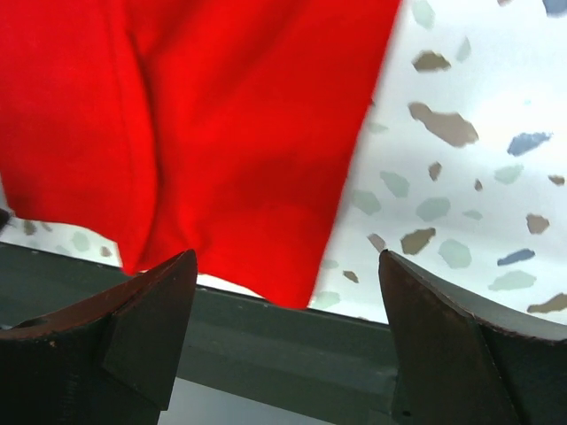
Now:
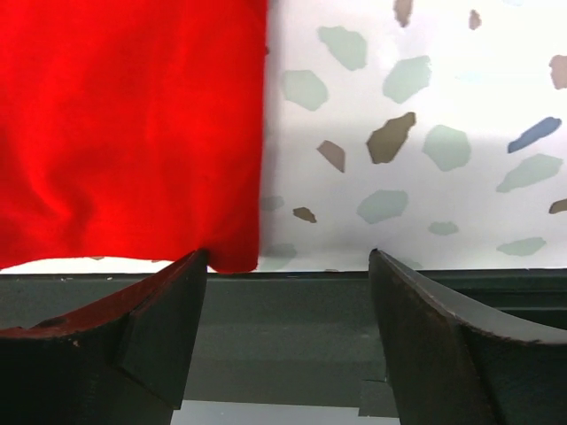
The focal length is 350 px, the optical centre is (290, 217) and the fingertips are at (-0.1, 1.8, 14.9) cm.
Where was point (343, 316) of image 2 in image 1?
[365, 353]
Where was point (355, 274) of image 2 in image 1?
[380, 325]
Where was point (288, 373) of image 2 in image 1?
[314, 389]
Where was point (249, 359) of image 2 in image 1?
[286, 371]
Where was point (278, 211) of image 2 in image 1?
[333, 270]
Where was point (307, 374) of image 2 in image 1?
[329, 393]
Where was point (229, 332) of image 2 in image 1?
[277, 347]
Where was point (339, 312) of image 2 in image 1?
[363, 349]
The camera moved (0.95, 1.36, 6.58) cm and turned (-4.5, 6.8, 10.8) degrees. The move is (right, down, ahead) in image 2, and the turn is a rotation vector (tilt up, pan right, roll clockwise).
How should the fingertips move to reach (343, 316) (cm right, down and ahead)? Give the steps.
Match in image 1: (365, 353)
Lens distortion: small
With the camera's turn undone = (365, 353) rotated by (4.5, -6.8, -10.8) degrees = (342, 308)
Shift in y = 308 - 316 = -8 px, too small to triangulate
Depth: about 16.9 cm
Right of the camera = (x - centre x) * depth / focal length = (343 - 290) * 16.9 / 350 = 2.6 cm
Down from the camera = (y - centre y) * depth / focal length = (316 - 217) * 16.9 / 350 = 4.8 cm
From the fingertips = (right, down, depth) - fingertips = (2.6, 4.8, 16.9) - (-0.1, 1.8, 14.9) = (2.7, 3.0, 2.0) cm
If I closed now, would that point be between the fingertips? no
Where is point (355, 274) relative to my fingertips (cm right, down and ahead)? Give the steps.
Match in image 1: (380, 325)
Lens distortion: small
With the camera's turn undone = (380, 325) rotated by (4.5, -6.8, -10.8) degrees = (351, 279)
Shift in y = 279 - 274 = 5 px, too small to triangulate
Depth: about 15.6 cm
Right of the camera = (x - centre x) * depth / focal length = (355 - 290) * 15.6 / 350 = 2.9 cm
Down from the camera = (y - centre y) * depth / focal length = (274 - 217) * 15.6 / 350 = 2.5 cm
From the fingertips = (right, down, depth) - fingertips = (2.9, 2.5, 15.6) - (-0.1, 1.8, 14.9) = (3.0, 0.7, 0.7) cm
If I closed now, would that point be between the fingertips? maybe
